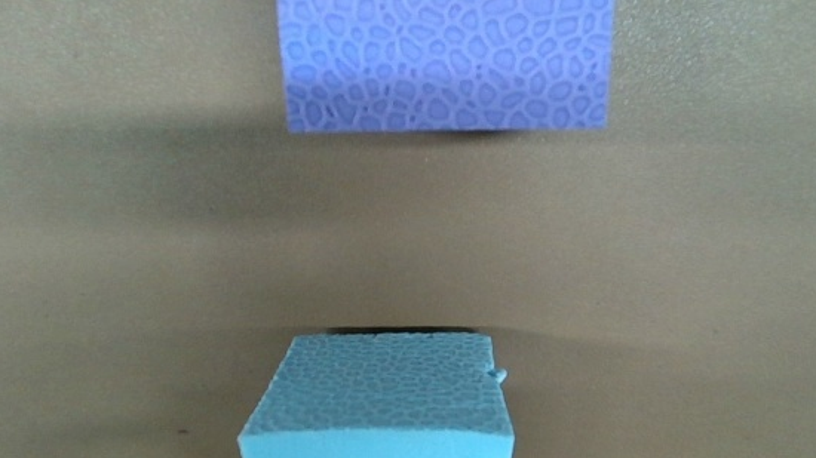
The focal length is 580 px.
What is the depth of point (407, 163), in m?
0.158
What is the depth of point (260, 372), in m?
0.182
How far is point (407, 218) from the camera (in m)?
0.163
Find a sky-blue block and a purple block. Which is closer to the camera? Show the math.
Sky-blue block: pixel (377, 442), depth ≈ 12.7 cm
Purple block: pixel (416, 27), depth ≈ 10.2 cm
Comparison: 10.2 < 12.7
Answer: purple block
